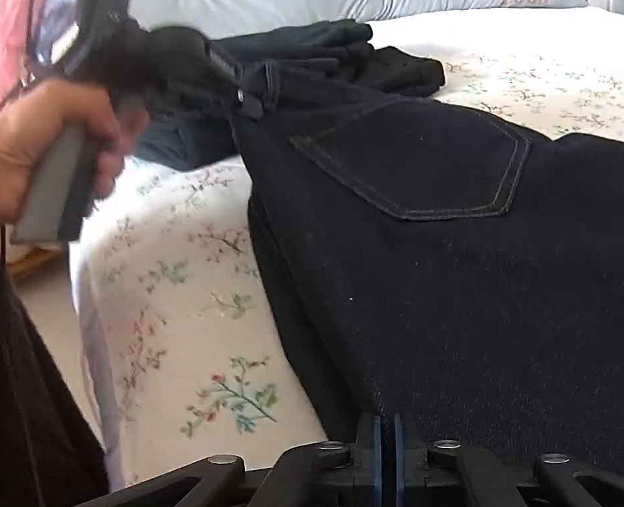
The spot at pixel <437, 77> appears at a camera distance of 22.0in.
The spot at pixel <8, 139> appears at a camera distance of 8.5in.
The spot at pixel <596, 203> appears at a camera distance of 10.5in.
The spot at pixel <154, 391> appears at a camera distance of 9.2in.
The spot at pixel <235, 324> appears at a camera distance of 10.3in.
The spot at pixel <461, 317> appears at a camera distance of 8.7in.
